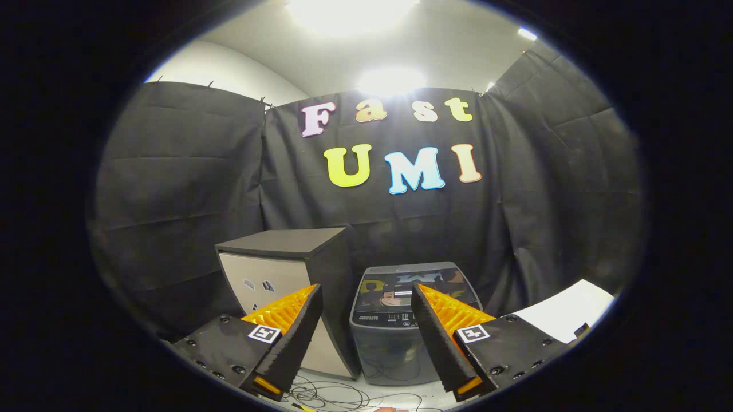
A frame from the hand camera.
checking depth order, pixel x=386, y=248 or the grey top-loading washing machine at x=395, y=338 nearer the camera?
grey top-loading washing machine at x=395, y=338

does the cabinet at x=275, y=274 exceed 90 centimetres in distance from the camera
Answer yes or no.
no

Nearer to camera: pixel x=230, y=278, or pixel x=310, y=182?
pixel x=230, y=278

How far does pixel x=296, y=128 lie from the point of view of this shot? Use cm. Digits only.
95.3

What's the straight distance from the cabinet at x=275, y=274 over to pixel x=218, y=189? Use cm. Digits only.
74.9

